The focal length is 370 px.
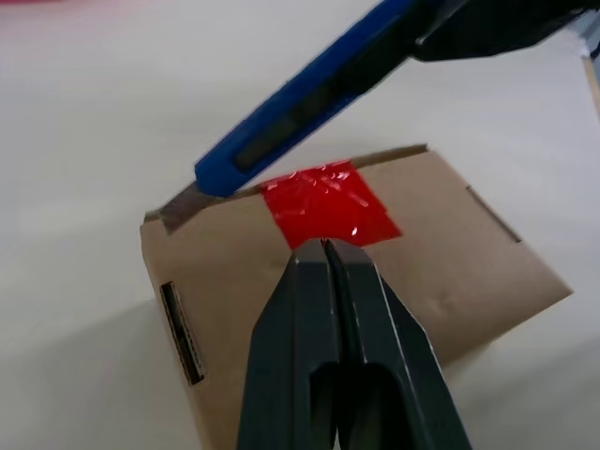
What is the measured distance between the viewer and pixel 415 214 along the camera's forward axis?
0.144 metres

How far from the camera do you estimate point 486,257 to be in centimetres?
13.5

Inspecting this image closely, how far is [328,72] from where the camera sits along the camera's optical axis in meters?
0.096

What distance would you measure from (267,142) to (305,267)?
0.046 metres

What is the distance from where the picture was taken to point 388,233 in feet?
0.445

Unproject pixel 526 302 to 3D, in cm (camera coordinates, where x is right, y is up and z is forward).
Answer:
(7.7, -2.6, 12.4)

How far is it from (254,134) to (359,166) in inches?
2.50

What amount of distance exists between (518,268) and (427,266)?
0.036m

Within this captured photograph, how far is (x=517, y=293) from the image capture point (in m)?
0.126

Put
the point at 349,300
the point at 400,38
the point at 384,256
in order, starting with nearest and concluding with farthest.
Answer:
1. the point at 349,300
2. the point at 400,38
3. the point at 384,256

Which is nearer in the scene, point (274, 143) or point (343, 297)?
point (343, 297)

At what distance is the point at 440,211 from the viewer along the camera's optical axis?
14.6 cm

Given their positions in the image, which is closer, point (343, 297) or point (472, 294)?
point (343, 297)

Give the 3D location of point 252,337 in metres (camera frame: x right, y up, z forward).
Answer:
(-0.008, -0.019, 0.063)

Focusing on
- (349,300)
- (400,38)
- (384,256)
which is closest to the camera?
(349,300)

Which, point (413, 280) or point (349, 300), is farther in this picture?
point (413, 280)

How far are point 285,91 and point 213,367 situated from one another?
7.7 centimetres

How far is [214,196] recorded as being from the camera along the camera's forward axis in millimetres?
112

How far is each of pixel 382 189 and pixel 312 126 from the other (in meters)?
0.056

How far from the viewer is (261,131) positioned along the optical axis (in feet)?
0.339

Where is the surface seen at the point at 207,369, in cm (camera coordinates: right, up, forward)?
(-2.4, -3.8, 9.7)

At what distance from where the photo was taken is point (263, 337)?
0.203 feet

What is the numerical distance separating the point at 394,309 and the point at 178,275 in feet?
0.228
